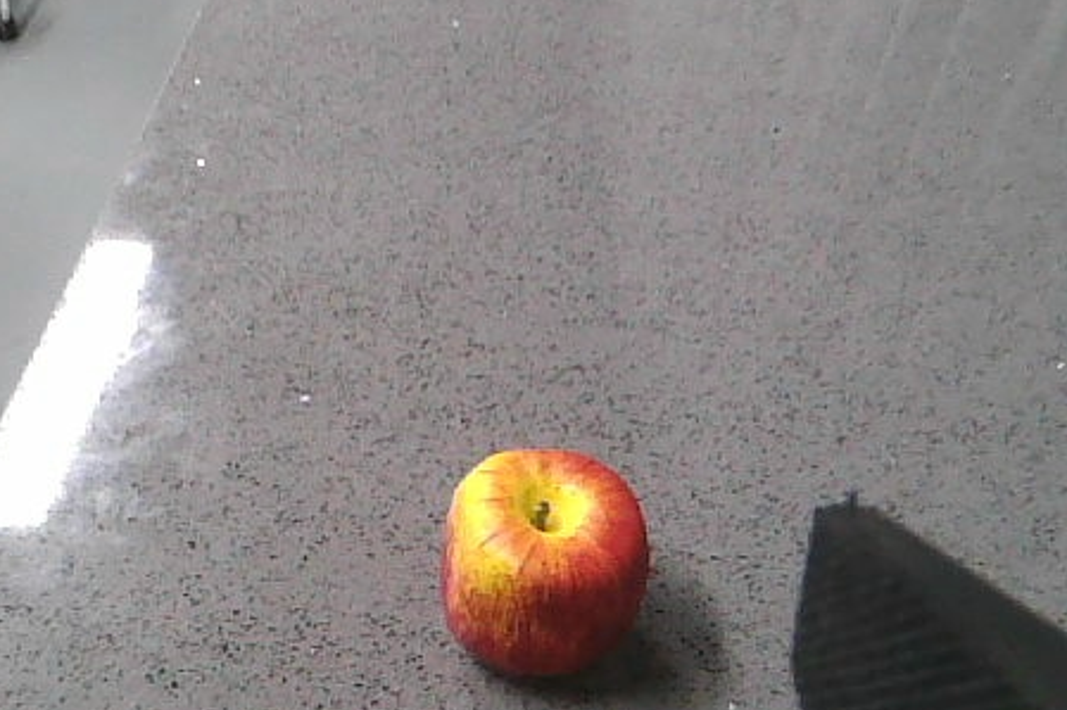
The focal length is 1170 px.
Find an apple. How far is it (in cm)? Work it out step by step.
Position in the image: (545, 542)
Opposite edges: (545, 449), (545, 675)
Apparent span = 675 − 449 = 226 px
Actual span ≈ 7.3 cm
Depth = focal length × actual span ÷ apparent span = 1170 × 7.3 ÷ 226 = 37.8 cm
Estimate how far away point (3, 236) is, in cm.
203.8
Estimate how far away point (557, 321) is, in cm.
55.4
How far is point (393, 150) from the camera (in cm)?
67.8
